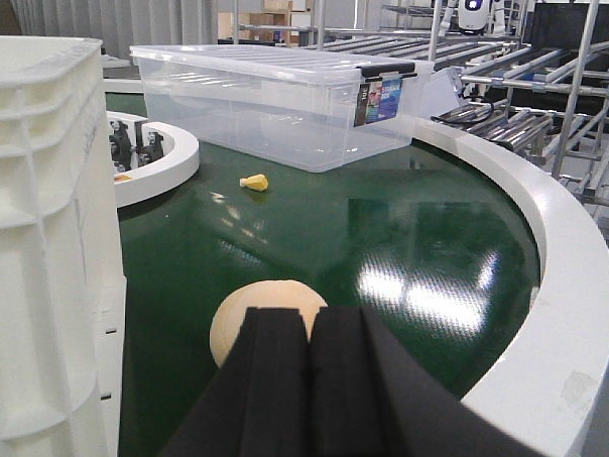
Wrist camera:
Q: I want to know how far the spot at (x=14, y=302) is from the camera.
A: 19.8 centimeters.
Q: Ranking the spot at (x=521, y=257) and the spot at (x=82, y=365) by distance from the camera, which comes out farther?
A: The spot at (x=521, y=257).
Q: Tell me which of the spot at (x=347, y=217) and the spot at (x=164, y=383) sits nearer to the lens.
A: The spot at (x=164, y=383).
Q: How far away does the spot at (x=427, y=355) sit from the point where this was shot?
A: 40.2 centimeters.
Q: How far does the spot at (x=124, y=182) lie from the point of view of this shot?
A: 64.7 centimeters.
